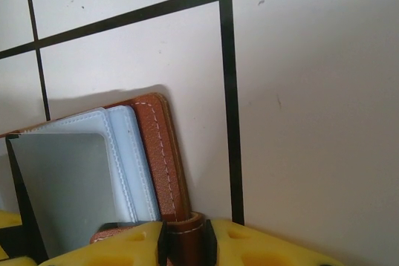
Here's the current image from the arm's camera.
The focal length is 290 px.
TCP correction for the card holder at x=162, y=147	left by 8 millimetres; up by 25 millimetres
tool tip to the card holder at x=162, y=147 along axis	14 millimetres
